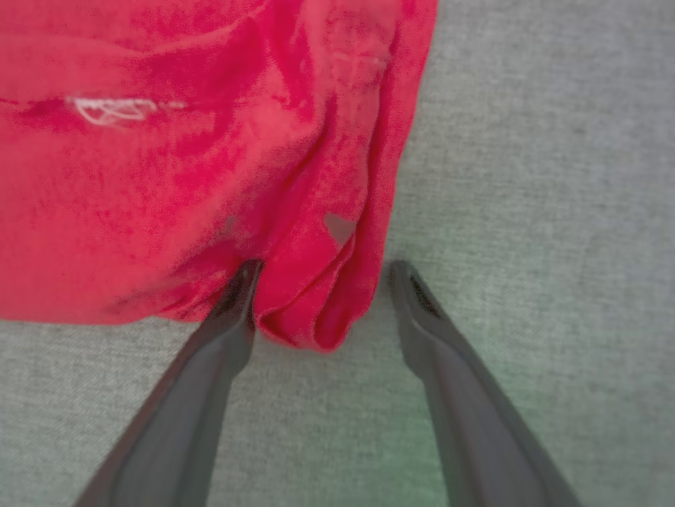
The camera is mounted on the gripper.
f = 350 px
Is the spot at x=658, y=406 at less than 20 centimetres from the camera? Reply YES or NO.

YES.

Find the depth of the spot at x=136, y=381. Answer in cm. Roughly is fine.

About 9 centimetres.

I want to know how far the spot at x=140, y=236 is from the camera. Answer in cm. Roughly is fine.

About 8 centimetres.

I want to know how far the spot at x=455, y=58 is from the spot at x=468, y=351. Answer in cm. Roughly is fine.

About 8 centimetres.

Estimate the real-world distance between the spot at x=136, y=381 and the spot at x=2, y=430. Answer in cm. Roughly is fine.

About 5 centimetres.

Along the viewing direction, how far away is the spot at x=455, y=58 (cm)? Roughly is fine.

About 9 centimetres.

How far back from the lens is the spot at x=468, y=351 (cm)? Roughly is fine.

About 8 centimetres.

How far is the spot at x=620, y=177 from me, looking through this camera (cm)? Roughly is fine.

About 10 centimetres.

